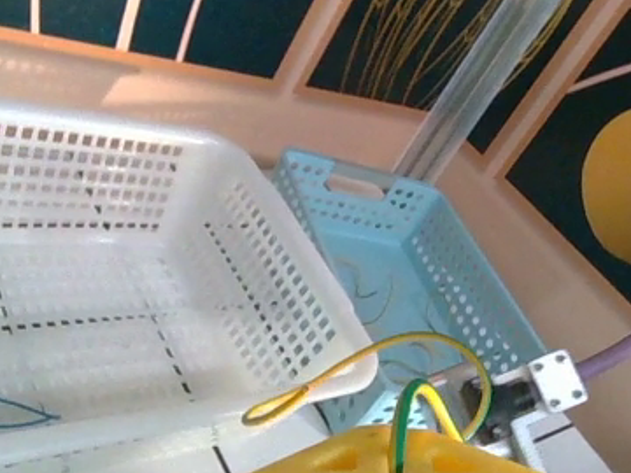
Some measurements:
**Range to point (13, 295) in inches? Leave out the unit.**
19.4

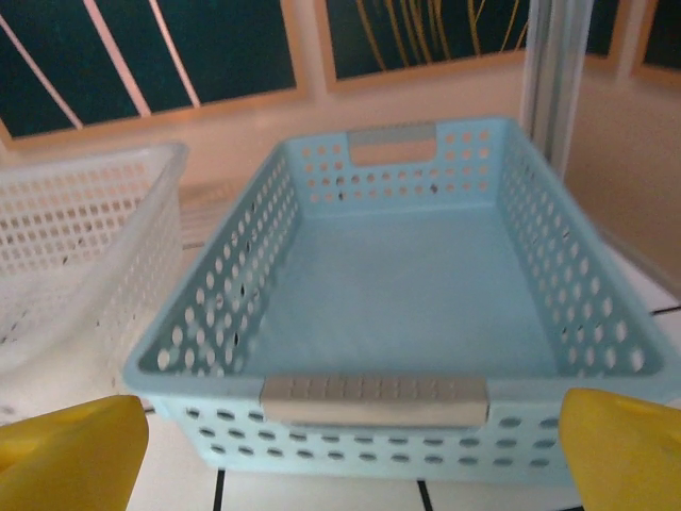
**Range to point (88, 356) in inches? Leave out the unit.**
8.0

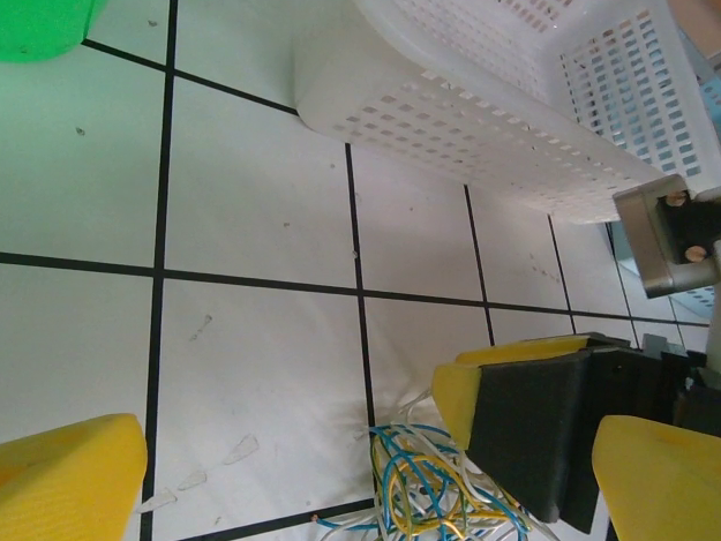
**Range to point (316, 312) in inches? Leave out the unit.**
8.7

